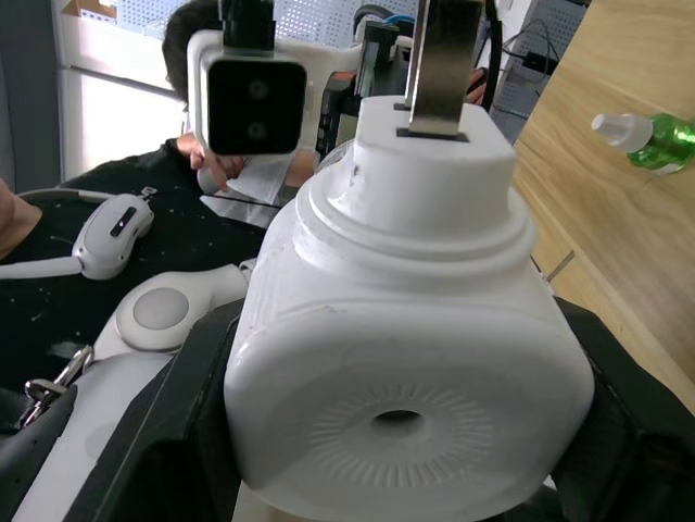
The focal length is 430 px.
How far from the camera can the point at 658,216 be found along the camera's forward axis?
1.192 ft

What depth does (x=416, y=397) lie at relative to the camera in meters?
0.064

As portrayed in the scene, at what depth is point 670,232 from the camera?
1.144 feet

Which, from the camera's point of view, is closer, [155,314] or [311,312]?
[311,312]

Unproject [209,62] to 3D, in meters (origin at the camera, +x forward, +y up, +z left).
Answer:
(0.170, 0.079, 0.055)

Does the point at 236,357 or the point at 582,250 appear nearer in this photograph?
the point at 236,357

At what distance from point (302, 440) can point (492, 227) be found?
0.045 m

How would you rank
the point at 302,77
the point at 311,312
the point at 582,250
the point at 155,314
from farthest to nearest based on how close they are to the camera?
the point at 582,250 → the point at 155,314 → the point at 302,77 → the point at 311,312

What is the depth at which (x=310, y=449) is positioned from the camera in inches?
2.77

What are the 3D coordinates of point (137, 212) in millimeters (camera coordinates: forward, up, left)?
(667, 73, 330)

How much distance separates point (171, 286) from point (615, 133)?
1.227 ft

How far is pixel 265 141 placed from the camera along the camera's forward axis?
19.8cm

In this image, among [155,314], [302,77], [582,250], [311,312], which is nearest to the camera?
[311,312]

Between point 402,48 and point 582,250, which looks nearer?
point 402,48

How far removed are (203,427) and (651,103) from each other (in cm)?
49.4

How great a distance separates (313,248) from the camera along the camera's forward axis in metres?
0.064

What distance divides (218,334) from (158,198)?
0.837 metres

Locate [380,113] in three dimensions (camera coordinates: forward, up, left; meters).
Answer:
(0.068, 0.023, -0.006)

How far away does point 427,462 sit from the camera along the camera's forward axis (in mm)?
74

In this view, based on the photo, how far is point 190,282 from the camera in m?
0.326

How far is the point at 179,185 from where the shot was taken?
870 millimetres

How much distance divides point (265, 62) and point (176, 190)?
2.466 feet

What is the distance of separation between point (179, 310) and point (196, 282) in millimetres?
35
